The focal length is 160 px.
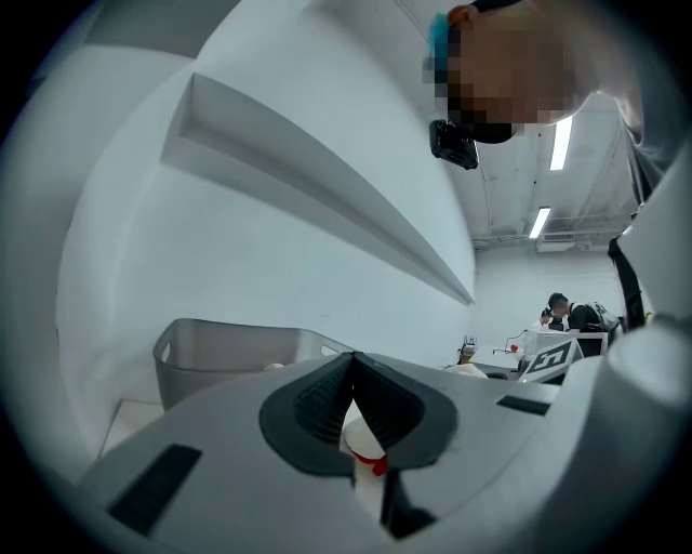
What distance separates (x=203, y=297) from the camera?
0.303 m

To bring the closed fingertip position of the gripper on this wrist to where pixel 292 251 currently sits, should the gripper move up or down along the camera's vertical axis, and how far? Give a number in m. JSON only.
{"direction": "up", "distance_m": 0.121}

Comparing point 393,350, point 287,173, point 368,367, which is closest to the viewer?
point 368,367

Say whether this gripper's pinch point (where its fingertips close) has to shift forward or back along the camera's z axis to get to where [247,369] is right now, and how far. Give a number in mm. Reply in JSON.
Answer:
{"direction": "forward", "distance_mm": 243}

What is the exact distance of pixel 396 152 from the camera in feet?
2.091

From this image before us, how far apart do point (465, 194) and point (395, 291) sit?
2.576 meters

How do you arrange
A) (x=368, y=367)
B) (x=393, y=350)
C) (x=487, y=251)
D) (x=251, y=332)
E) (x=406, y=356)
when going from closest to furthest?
1. (x=368, y=367)
2. (x=251, y=332)
3. (x=393, y=350)
4. (x=406, y=356)
5. (x=487, y=251)

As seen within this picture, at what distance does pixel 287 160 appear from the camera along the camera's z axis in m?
0.418

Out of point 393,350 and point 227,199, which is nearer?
point 227,199

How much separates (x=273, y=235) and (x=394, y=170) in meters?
0.547

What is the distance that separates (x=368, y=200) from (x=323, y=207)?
0.552ft

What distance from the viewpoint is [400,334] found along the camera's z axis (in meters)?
0.933

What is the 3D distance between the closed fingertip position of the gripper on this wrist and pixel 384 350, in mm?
802

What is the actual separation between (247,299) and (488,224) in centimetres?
417.6

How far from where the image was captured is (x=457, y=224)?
171.8 centimetres

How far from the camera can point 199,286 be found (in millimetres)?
297

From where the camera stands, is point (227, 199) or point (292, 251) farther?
point (292, 251)

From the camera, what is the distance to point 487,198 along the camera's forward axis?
2147 millimetres

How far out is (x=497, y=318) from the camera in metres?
3.099

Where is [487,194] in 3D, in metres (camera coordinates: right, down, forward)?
(2.292, -1.326, 2.062)

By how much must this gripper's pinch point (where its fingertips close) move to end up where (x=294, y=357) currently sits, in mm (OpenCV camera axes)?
(-171, 200, 342)

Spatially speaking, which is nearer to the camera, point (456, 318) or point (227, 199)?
point (227, 199)

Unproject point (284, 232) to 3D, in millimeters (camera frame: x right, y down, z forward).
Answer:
(-186, -124, 454)

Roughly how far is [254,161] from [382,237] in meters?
0.625

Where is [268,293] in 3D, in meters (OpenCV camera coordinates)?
(-0.217, 0.053, 0.417)

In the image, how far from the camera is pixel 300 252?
0.489m

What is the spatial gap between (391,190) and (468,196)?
8.846 ft
